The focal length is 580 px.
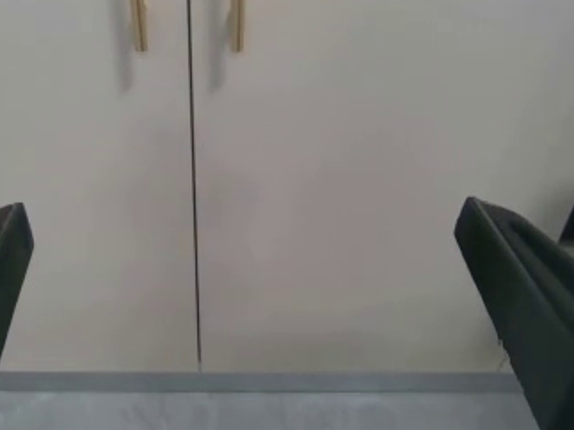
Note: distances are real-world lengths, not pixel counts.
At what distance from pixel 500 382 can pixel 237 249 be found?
0.487 m

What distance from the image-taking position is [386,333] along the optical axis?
745mm

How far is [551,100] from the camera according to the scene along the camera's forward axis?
0.576 meters

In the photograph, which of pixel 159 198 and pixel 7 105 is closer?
pixel 7 105

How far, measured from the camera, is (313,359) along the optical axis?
2.506ft

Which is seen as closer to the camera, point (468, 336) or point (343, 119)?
point (343, 119)

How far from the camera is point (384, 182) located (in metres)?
0.610

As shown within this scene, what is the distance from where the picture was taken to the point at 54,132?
535 millimetres

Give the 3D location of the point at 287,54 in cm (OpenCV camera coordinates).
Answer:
(-0.3, -14.0, 51.9)

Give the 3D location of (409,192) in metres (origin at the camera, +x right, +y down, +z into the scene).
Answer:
(0.121, -0.022, 0.621)

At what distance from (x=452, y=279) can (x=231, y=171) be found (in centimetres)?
29.5

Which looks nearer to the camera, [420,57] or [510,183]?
[420,57]

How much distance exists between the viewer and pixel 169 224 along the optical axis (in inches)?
24.14

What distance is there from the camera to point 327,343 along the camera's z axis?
748 millimetres

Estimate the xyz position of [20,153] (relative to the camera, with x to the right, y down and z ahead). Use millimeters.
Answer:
(-263, -61, 543)

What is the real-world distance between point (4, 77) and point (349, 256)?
1.312 feet

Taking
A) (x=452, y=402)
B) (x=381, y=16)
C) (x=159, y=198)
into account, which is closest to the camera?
(x=381, y=16)

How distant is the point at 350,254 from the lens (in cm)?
66.2

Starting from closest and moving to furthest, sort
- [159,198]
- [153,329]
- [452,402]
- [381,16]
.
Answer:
[381,16] < [159,198] < [153,329] < [452,402]

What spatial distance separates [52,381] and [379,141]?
0.582 m

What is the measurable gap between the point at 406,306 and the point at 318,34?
355 mm

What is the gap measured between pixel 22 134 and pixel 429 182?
1.334ft

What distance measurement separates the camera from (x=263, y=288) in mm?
681
